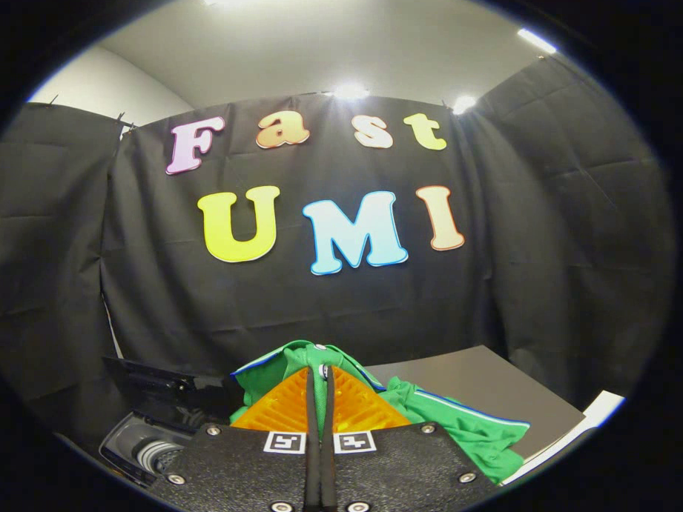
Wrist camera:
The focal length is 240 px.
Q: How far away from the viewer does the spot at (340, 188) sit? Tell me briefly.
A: From where the picture was taken, the spot at (340, 188) is about 89.2 centimetres away.
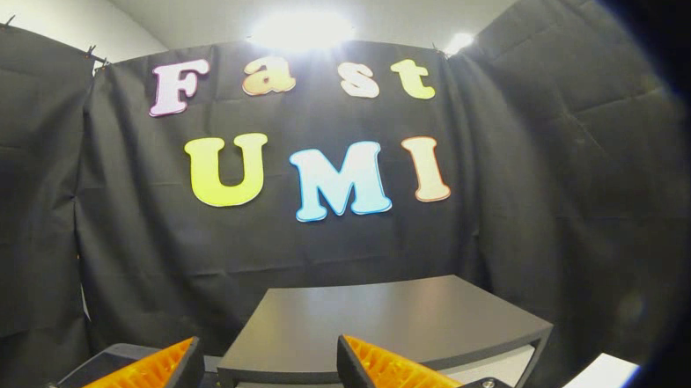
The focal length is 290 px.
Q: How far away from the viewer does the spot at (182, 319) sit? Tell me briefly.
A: From where the picture was taken, the spot at (182, 319) is about 82.7 centimetres away.
